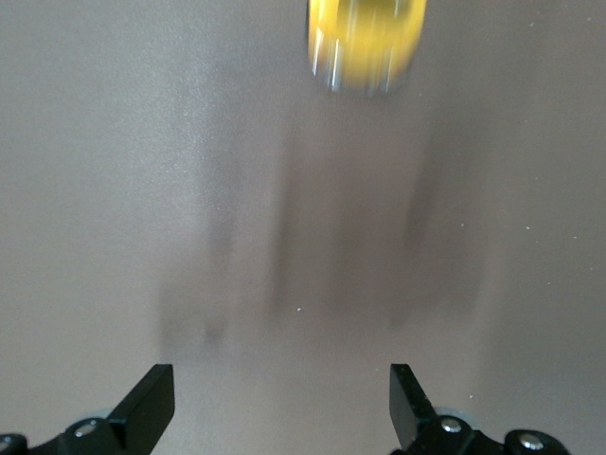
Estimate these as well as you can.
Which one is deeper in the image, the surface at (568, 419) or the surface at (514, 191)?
The surface at (568, 419).

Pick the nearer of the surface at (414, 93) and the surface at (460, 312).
The surface at (414, 93).

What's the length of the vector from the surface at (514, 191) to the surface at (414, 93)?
72 mm.

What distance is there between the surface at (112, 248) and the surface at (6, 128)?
66 mm.

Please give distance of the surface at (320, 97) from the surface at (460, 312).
133 mm.

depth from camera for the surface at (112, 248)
172 mm.

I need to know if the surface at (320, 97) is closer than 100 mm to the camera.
No.

